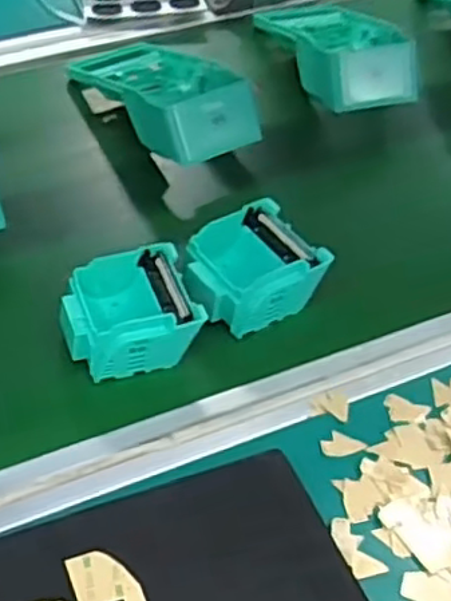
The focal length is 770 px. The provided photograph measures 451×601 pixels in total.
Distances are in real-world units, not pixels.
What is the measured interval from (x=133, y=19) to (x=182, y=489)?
0.519 metres

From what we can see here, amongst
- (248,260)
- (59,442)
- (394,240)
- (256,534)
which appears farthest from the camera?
(394,240)

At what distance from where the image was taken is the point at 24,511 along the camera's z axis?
0.396m

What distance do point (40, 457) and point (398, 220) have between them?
33.3 centimetres

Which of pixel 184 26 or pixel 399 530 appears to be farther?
pixel 184 26

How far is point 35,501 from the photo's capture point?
0.404 meters

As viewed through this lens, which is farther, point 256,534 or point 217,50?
point 217,50

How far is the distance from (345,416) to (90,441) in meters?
0.155

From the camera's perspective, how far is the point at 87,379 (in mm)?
477

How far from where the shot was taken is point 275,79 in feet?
2.420

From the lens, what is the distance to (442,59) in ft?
2.590

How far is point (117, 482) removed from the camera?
0.416 metres

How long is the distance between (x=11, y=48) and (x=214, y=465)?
0.486 metres

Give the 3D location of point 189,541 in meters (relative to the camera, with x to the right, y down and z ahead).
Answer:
(-0.018, 0.127, 0.391)

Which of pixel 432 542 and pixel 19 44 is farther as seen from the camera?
pixel 19 44

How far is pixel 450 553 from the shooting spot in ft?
1.356

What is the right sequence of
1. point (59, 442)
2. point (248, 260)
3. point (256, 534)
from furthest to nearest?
point (248, 260) → point (59, 442) → point (256, 534)

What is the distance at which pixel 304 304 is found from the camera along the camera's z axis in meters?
0.524

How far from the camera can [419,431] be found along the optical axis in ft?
1.538

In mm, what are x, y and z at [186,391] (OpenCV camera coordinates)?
(-25, 58, 481)

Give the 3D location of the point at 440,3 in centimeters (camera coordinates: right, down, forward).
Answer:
(20.6, -28.5, 82.8)

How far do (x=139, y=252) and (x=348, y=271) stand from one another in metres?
0.153

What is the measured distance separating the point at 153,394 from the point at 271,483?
100mm
